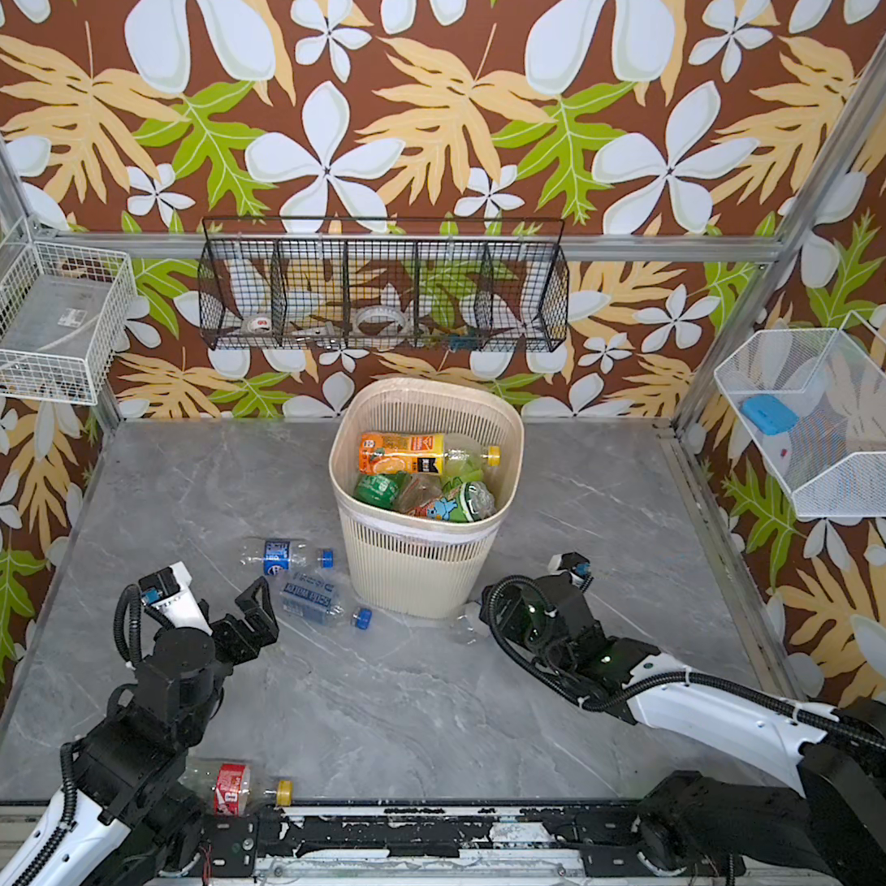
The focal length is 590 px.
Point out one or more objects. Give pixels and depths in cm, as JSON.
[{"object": "green bottle yellow cap", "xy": [379, 489], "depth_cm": 89.2}, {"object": "soda water bottle blue cap", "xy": [311, 597], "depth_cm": 92.0}, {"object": "cream slatted plastic bin", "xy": [413, 579], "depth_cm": 93.7}, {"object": "blue item in right basket", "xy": [773, 417], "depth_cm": 87.5}, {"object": "black base rail", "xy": [637, 837], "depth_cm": 74.0}]
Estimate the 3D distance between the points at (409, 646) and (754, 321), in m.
0.820
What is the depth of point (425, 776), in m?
0.811
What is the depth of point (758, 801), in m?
0.555
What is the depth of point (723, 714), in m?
0.520
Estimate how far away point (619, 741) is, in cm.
84.2
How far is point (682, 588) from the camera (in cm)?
99.5
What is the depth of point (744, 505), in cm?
107.1
